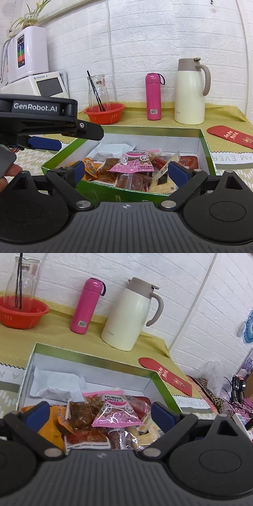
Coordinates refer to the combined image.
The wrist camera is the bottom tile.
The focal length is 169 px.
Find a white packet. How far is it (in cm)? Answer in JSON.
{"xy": [57, 384], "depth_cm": 28.8}
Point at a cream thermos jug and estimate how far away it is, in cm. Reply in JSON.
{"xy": [129, 316], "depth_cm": 55.2}
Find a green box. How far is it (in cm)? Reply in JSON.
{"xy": [93, 357], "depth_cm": 33.5}
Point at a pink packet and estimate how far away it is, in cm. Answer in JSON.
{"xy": [116, 411], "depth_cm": 25.0}
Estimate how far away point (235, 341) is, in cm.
88.3
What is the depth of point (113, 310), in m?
0.581
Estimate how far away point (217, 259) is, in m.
0.554
